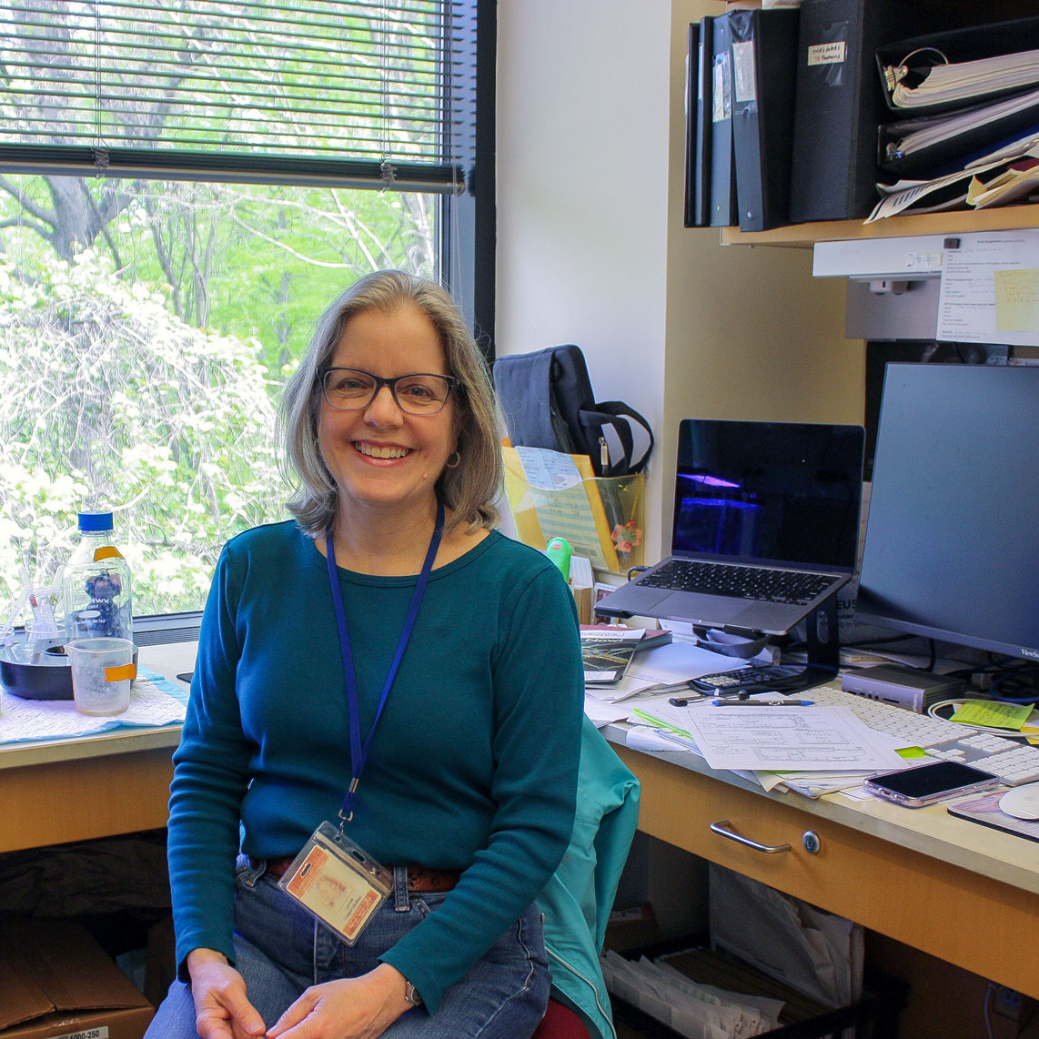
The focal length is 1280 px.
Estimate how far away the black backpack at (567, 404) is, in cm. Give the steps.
Endpoints: (504, 420), (646, 420)
True span ≈ 26.1 cm
Apparent span = 646 − 504 = 142 px
Depth = focal length × true span ÷ apparent span = 1280 × 26.1 ÷ 142 = 235.3 cm
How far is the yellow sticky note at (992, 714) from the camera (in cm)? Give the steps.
Endpoints: (955, 709), (1029, 718)
True span ≈ 10.3 cm
Apparent span = √((1029 − 955)² + (718 − 709)²) = 75 px
Depth = focal length × true span ÷ apparent span = 1280 × 10.3 ÷ 75 = 175.8 cm
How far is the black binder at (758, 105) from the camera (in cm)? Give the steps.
Endpoints: (762, 9), (767, 229)
True span ≈ 34.5 cm
Apparent span = √((767 − 762)² + (229 − 9)²) = 220 px
Depth = focal length × true span ÷ apparent span = 1280 × 34.5 ÷ 220 = 200.7 cm
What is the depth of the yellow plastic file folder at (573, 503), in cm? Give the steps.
Endpoints: (505, 491), (643, 491)
True span ≈ 25.8 cm
Apparent span = 643 − 505 = 138 px
Depth = focal length × true span ÷ apparent span = 1280 × 25.8 ÷ 138 = 239.3 cm
